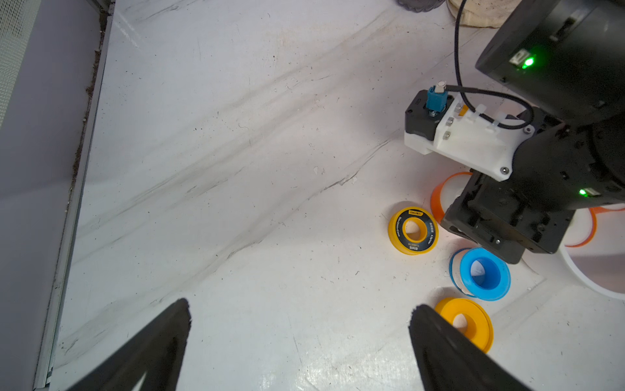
To fit around the black-and-yellow sealing-tape spool at (413, 245), the fingers should spread 5.9 centimeters.
The image puts the black-and-yellow sealing-tape spool at (413, 245) at a depth of 26.2 centimeters.
